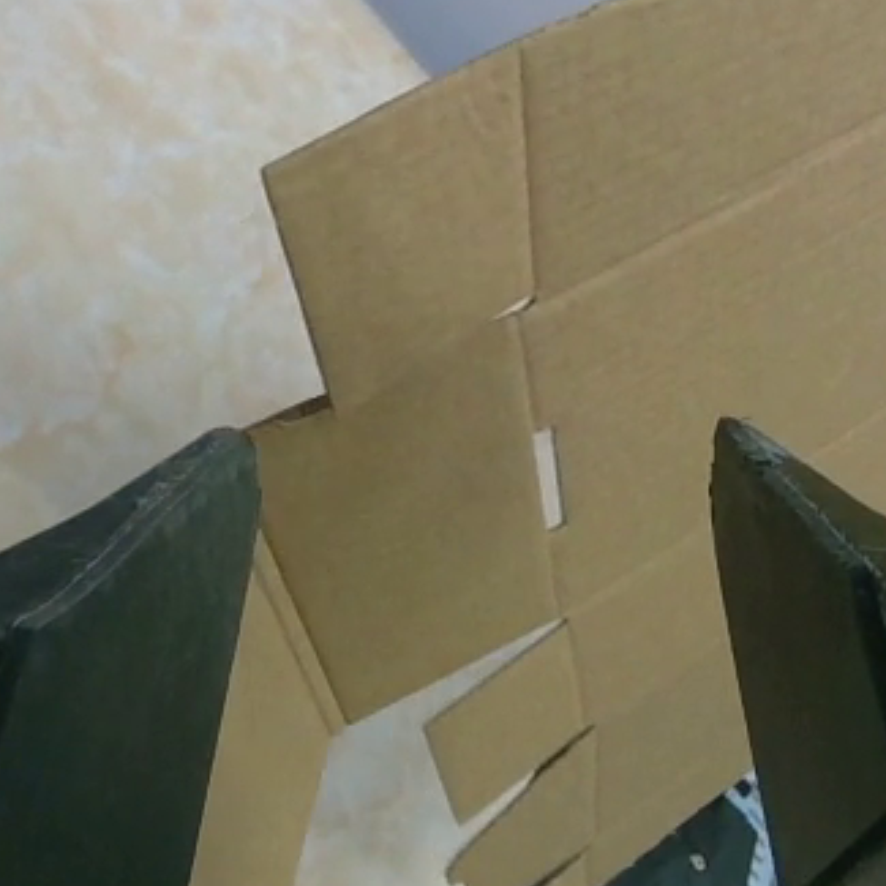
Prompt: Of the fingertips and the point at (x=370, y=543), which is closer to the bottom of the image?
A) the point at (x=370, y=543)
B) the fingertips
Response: A) the point at (x=370, y=543)

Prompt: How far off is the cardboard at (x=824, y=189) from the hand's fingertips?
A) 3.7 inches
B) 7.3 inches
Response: A) 3.7 inches

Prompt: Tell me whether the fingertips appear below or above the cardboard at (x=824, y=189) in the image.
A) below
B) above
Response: A) below

